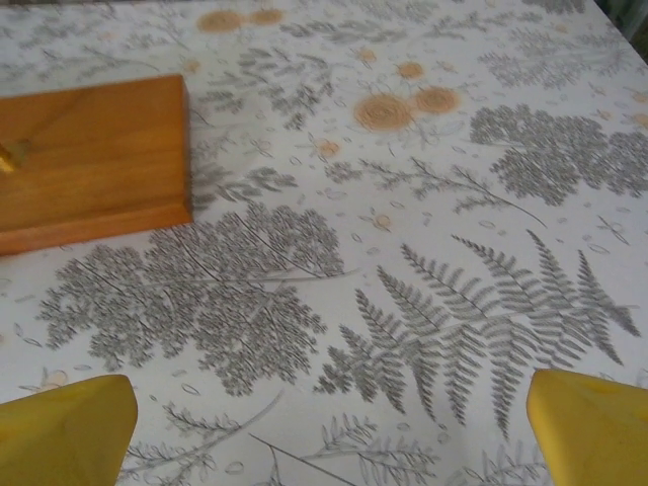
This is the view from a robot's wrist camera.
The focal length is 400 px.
Along the camera's viewing axis, the spot at [388, 165] is 25.0 centimeters out.
The distance between the lens and the spot at [589, 289] is 20.2 centimeters.
The distance of the spot at [388, 165] from the spot at [391, 134] is about 2.9 centimeters.
The distance of the spot at [589, 289] from the spot at [273, 239] is about 16.8 centimeters.
The distance separating the spot at [288, 189] and the spot at [489, 141] is roughly 13.8 centimeters.
